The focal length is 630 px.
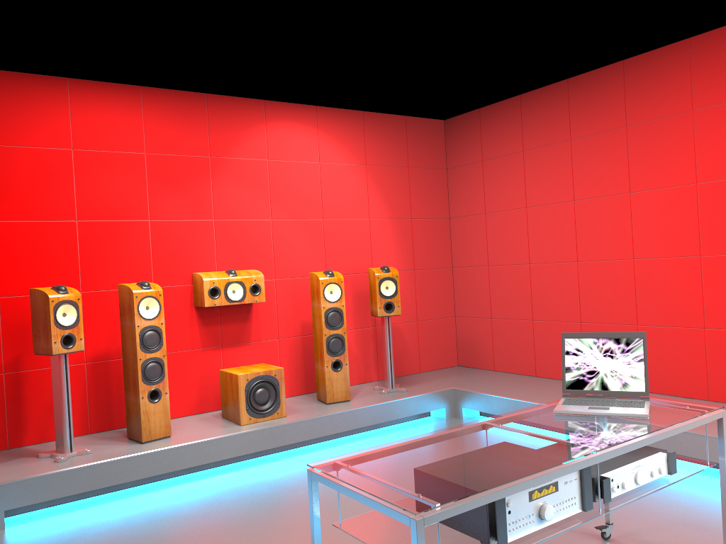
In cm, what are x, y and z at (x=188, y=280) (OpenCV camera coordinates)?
(-134, 6, 483)

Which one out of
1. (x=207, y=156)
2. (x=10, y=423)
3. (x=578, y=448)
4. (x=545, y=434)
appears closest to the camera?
(x=578, y=448)

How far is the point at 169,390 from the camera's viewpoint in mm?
4725

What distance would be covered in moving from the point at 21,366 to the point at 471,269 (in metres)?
3.93

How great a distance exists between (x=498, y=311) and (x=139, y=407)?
331cm

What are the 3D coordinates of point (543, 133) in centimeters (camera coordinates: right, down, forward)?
(154, -118, 536)

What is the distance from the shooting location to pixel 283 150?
5324 mm

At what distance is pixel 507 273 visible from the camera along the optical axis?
5776 mm

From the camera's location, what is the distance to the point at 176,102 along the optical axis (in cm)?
481

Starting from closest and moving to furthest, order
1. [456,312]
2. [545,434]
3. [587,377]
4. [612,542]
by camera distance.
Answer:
[545,434] → [587,377] → [612,542] → [456,312]

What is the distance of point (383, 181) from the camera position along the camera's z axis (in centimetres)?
592

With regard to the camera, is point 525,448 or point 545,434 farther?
point 545,434

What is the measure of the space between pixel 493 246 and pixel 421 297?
2.80 feet

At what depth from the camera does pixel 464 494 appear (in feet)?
5.48

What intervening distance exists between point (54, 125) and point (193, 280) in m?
1.45

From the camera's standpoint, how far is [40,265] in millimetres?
4258

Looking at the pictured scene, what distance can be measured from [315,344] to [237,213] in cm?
123

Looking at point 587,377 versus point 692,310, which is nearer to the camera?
point 587,377

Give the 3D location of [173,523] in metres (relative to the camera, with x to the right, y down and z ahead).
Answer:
(-1.02, 1.35, 3.37)

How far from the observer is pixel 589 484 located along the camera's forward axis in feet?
6.56

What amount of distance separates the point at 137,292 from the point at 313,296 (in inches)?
56.9

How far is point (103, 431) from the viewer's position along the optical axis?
4.46m

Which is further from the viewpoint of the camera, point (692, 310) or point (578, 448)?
point (692, 310)
